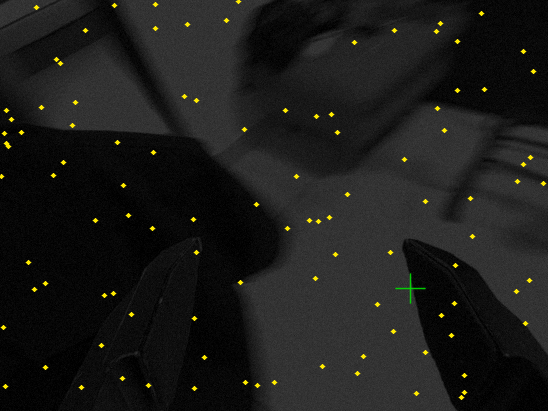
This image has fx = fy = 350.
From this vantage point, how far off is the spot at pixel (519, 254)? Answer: Its depth is about 32.9 inches.
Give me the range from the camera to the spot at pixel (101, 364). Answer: It's about 2.5 inches away.
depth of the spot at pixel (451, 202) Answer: Somewhere near 37.1 inches.
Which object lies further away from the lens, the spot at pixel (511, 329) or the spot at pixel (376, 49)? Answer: The spot at pixel (376, 49), I'd say.
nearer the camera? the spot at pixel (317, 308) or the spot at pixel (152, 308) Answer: The spot at pixel (152, 308) is closer to the camera.
